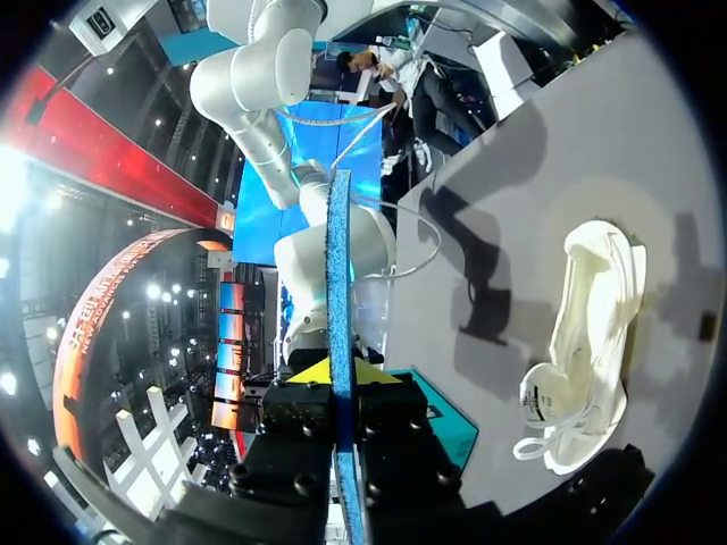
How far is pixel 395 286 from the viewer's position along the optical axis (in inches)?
37.23

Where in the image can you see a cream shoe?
(591,342)

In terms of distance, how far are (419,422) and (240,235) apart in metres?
2.34

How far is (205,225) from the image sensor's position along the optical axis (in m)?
5.34

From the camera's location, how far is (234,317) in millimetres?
5999

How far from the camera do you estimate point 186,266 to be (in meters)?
5.07

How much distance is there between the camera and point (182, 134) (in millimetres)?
4048

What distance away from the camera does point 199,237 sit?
523.2 centimetres

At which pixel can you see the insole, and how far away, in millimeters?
(337, 261), 83 millimeters

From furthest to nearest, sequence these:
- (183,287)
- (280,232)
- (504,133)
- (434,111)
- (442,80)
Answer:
(183,287)
(280,232)
(434,111)
(442,80)
(504,133)

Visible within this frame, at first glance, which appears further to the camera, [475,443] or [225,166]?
[225,166]

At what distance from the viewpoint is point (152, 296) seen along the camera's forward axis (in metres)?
3.78

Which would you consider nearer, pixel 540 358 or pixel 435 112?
pixel 540 358

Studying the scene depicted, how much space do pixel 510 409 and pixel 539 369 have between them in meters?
0.24

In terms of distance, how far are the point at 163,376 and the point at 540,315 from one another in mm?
6483

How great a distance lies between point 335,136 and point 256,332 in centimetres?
552.6

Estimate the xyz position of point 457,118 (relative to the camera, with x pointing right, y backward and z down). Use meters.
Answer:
(0.631, -1.171, -0.948)

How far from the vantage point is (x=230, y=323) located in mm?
5962

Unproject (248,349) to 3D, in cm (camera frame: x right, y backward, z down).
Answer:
(-299.3, -602.3, 216.8)
